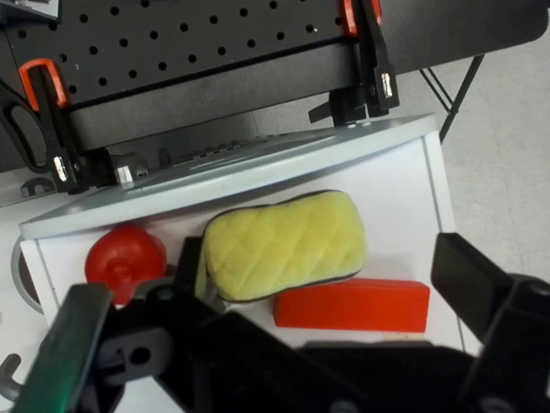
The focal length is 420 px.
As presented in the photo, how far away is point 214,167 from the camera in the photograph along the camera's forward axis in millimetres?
261

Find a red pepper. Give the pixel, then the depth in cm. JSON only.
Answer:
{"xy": [123, 258], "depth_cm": 20.3}

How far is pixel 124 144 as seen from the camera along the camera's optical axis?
465 mm

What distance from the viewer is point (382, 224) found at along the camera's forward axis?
0.876 feet

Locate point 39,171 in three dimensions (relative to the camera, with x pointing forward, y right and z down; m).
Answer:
(0.345, -0.200, -0.030)

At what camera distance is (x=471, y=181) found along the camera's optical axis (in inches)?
46.69

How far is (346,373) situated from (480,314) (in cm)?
6.9

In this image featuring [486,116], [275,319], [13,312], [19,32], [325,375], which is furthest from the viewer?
[486,116]

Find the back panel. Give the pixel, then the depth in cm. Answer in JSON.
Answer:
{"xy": [234, 180], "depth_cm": 20.0}

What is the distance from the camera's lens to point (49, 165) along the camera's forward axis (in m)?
0.31

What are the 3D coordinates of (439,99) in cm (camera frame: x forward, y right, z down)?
(111.5, 42.1, -27.5)

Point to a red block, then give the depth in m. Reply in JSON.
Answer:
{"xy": [353, 307], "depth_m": 0.257}

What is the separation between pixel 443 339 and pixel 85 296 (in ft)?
0.81

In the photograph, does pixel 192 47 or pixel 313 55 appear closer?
pixel 192 47

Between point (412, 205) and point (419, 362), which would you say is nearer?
point (419, 362)

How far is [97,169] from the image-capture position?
0.39 meters

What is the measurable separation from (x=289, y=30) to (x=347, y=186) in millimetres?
175

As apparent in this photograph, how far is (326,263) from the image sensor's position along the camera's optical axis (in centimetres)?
21.7

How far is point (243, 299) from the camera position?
0.22 metres

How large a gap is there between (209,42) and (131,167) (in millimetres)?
145
